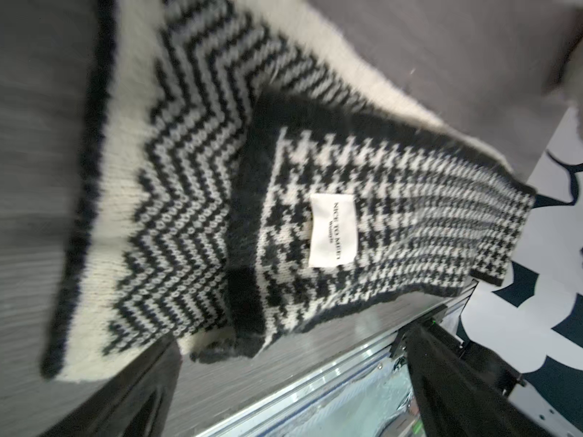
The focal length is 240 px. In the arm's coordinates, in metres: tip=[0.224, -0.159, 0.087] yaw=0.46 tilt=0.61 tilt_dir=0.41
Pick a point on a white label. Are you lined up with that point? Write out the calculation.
White label: at (333, 239)
Going straight down, the gripper lands at: (217, 250)
Gap right in the picture ~ 0.077 m
Gap up in the picture ~ -0.010 m (measured in the arm's xy plane; from this camera angle, the point appears above the landing spot)
Picture right, in the arm's axes = (cos(yaw), sin(yaw)) = (cos(0.46), sin(0.46)) = (0.896, 0.444)
Picture up, in the arm's axes = (-sin(yaw), cos(yaw)) = (-0.444, 0.896)
Move = gap right * picture right + gap up * picture up = 0.077 * (0.896, 0.444) + (-0.010) * (-0.444, 0.896) = (0.073, 0.025) m
Goal = tip + move = (0.224, -0.159) + (0.073, 0.025) = (0.297, -0.134) m
Length of the move = sqrt(0.073**2 + 0.025**2) = 0.077 m
Lined up (within 0.02 m)? 0.077 >= 0.02, so no
